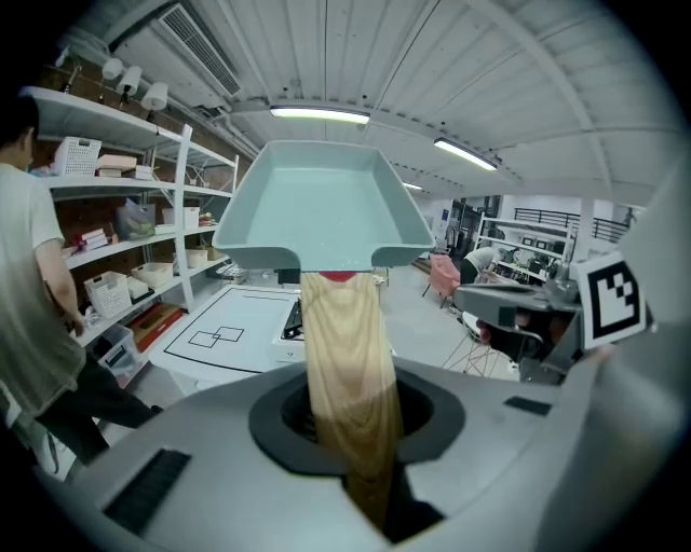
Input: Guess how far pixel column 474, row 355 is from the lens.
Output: 5.2 feet
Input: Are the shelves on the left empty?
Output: No, they hold baskets, boxes and other items.
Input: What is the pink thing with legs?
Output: It is a pink chair.
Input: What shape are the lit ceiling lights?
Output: Long, thin rectangles
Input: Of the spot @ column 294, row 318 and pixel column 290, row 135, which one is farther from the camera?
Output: Pixel column 290, row 135
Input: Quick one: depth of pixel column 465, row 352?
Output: 5.4 feet
